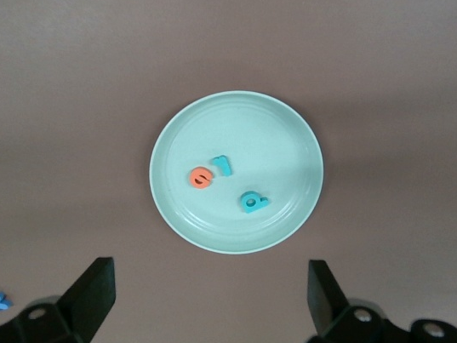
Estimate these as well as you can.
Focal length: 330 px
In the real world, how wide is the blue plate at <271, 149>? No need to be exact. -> approx. 20 cm
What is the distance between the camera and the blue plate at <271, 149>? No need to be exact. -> approx. 39 cm
